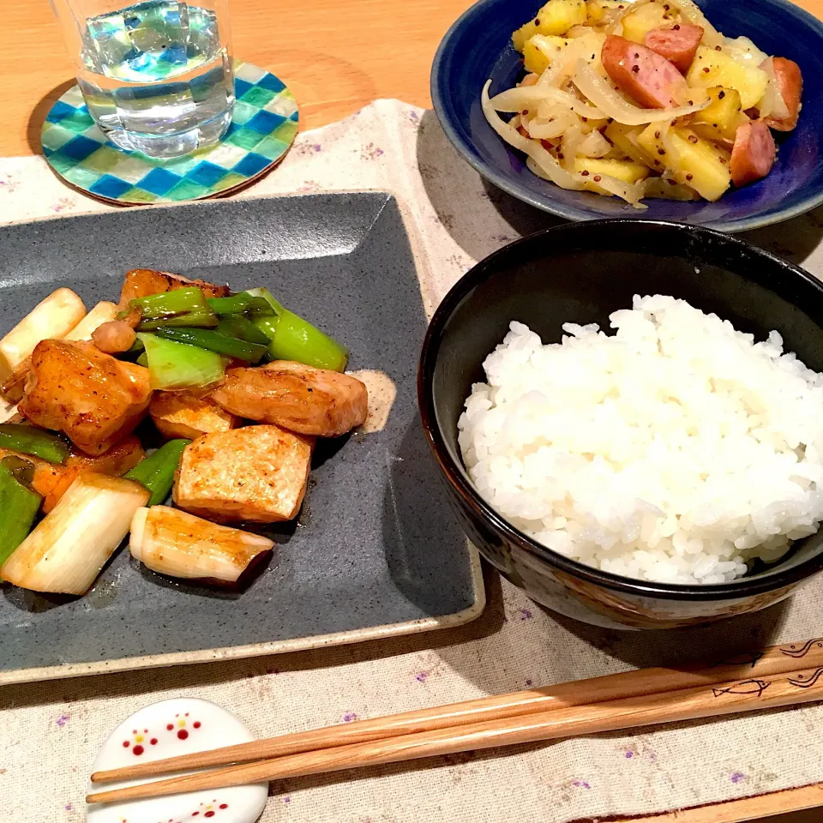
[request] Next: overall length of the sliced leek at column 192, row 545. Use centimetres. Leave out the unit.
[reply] 4.0
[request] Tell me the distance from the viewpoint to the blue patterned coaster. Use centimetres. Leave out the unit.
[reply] 47.0
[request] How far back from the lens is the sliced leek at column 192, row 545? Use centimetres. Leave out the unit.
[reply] 33.4
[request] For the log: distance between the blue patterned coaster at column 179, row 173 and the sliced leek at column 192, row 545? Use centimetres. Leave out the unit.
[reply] 19.4
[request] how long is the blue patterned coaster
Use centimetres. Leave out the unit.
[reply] 10.1
